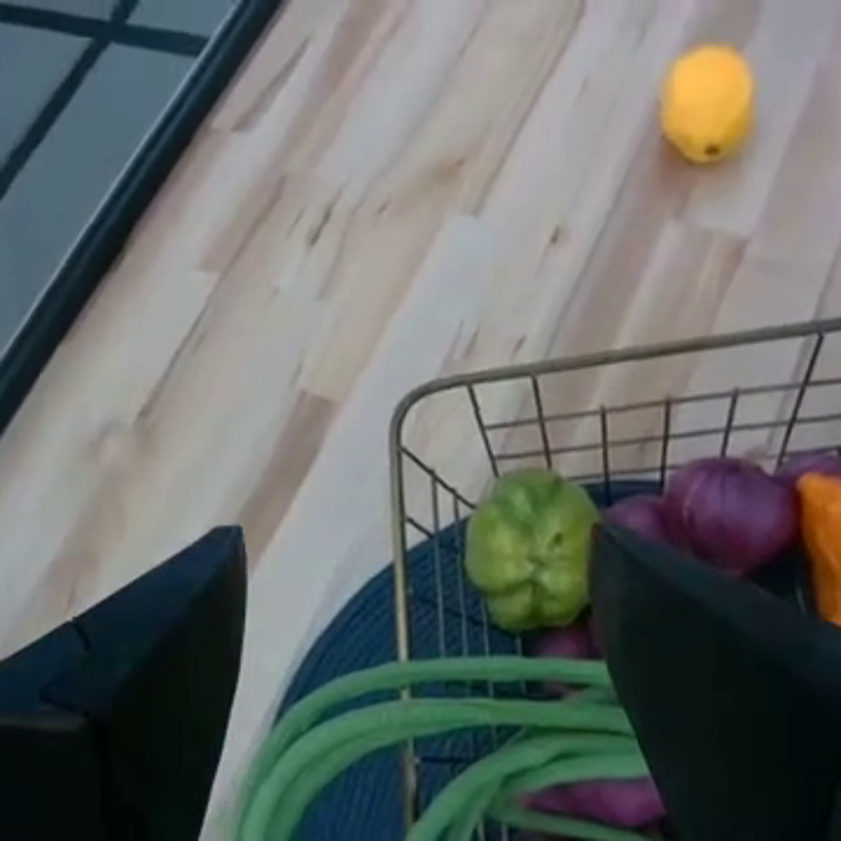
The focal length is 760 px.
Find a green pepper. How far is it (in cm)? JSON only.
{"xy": [529, 545], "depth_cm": 29.1}
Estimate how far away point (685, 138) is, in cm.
43.3
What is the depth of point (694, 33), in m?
0.491
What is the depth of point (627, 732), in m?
0.258
